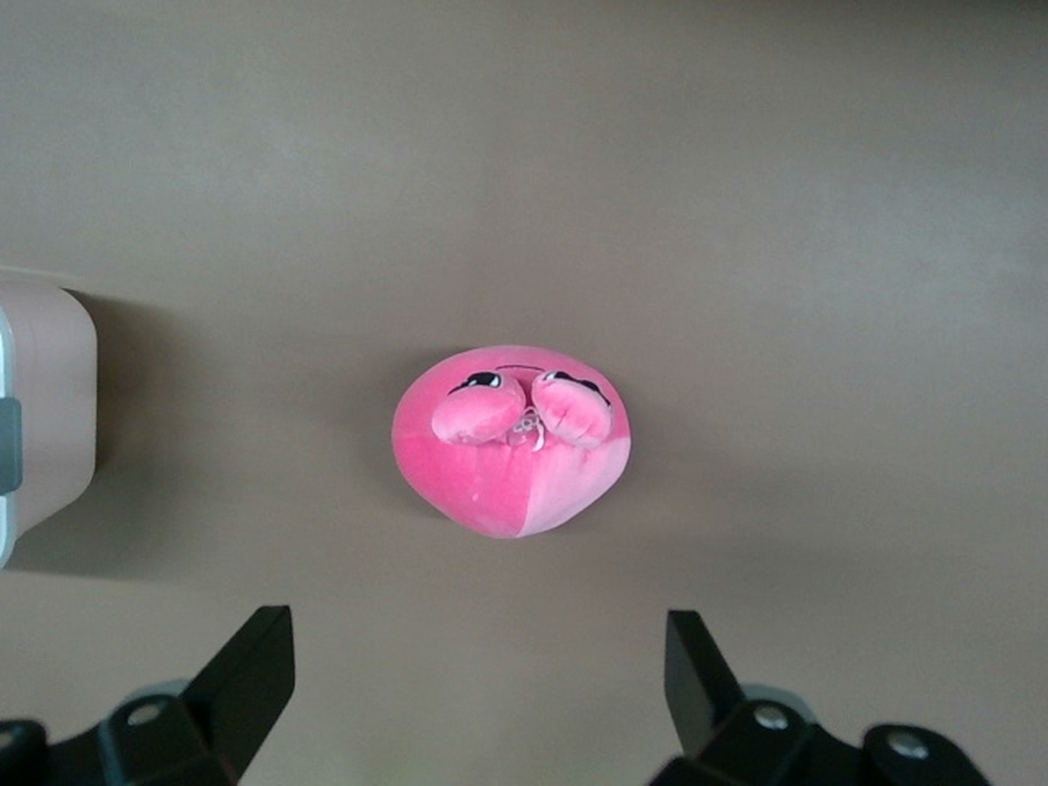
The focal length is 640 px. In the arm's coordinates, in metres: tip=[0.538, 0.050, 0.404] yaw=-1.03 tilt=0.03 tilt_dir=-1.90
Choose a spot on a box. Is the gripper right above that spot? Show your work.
Box: at (41, 411)
Where the gripper would land: (498, 434)
Gap right in the image: about -0.330 m
Gap up in the image: about 0.010 m
Image right, in the arm's axes = (cos(yaw), sin(yaw)) = (cos(-1.03), sin(-1.03)) = (0.515, -0.857)
Image up, in the arm's axes = (-sin(yaw), cos(yaw)) = (0.857, 0.515)
Move = gap right * image right + gap up * image up = -0.330 * (0.515, -0.857) + 0.010 * (0.857, 0.515) = (-0.161, 0.288) m
Target = tip + move = (0.538, 0.050) + (-0.161, 0.288) = (0.377, 0.338) m
Distance to move = sqrt((-0.161)^2 + 0.288^2) = 0.330 m
Lined up (within 0.02 m)? 0.330 >= 0.02, so no
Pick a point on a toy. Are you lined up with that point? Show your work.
Toy: at (511, 444)
Where the gripper would land: (498, 434)
Gap right in the image: about 0.008 m
Gap up in the image: about -0.007 m
Image right, in the arm's axes = (cos(yaw), sin(yaw)) = (cos(-1.03), sin(-1.03)) = (0.515, -0.857)
Image up, in the arm's axes = (-sin(yaw), cos(yaw)) = (0.857, 0.515)
Move = gap right * image right + gap up * image up = 0.008 * (0.515, -0.857) + (-0.007) * (0.857, 0.515) = (-0.002, -0.010) m
Target = tip + move = (0.538, 0.050) + (-0.002, -0.010) = (0.536, 0.040) m
Distance to move = sqrt((-0.002)^2 + (-0.010)^2) = 0.010 m
Lined up (within 0.02 m)? 0.010 < 0.02, so yes
